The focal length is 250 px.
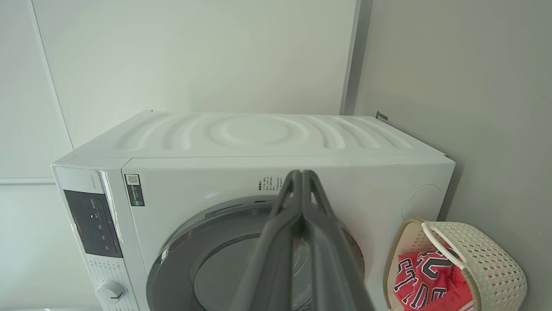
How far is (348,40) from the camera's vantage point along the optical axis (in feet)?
3.113

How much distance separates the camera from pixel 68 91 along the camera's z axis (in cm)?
95.0

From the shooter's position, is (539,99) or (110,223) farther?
(110,223)

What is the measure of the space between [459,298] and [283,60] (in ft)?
2.951

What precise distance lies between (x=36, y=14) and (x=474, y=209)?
140.9cm

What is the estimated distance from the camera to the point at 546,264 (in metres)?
0.327

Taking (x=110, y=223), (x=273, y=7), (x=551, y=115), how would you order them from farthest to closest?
(x=273, y=7) → (x=110, y=223) → (x=551, y=115)

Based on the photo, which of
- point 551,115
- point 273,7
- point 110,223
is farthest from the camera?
point 273,7

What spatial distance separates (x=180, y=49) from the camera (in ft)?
3.076

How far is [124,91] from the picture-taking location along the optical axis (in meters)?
0.970

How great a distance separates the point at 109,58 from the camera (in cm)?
92.7

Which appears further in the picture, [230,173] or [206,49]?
[206,49]

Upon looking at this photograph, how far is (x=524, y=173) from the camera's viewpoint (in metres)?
0.364

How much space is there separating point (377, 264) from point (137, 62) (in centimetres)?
103.2

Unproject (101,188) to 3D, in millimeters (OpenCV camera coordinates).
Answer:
(-304, 59, 434)

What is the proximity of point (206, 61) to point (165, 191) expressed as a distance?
2.125 feet

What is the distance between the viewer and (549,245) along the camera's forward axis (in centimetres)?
32.7

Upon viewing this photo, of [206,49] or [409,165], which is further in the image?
[206,49]

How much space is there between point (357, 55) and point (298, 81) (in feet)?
0.870

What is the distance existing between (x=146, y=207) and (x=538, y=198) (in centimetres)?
68.0

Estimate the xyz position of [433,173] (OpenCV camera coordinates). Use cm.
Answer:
(31.6, 3.5, 46.4)

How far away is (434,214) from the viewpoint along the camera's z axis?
491 mm

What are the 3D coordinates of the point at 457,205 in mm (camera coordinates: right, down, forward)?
(405, 110, 503)
